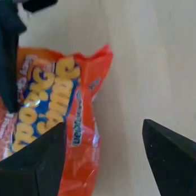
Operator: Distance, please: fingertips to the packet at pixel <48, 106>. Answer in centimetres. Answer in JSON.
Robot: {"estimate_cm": 4.7}
